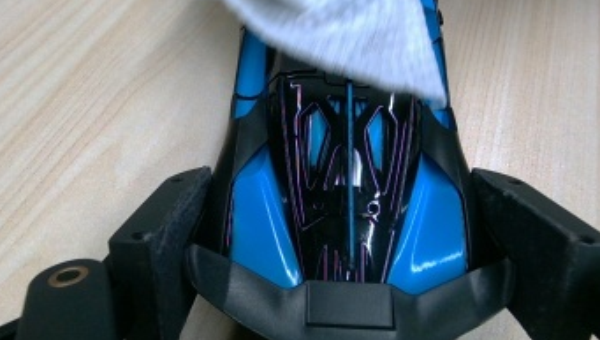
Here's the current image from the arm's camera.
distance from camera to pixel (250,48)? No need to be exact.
I'd estimate 10 cm.

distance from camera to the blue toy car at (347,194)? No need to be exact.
I'd estimate 8 cm.

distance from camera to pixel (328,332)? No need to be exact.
I'd estimate 6 cm.

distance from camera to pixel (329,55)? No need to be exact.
I'd estimate 9 cm.

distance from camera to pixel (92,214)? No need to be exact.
I'd estimate 12 cm.

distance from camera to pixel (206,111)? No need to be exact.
I'd estimate 13 cm.

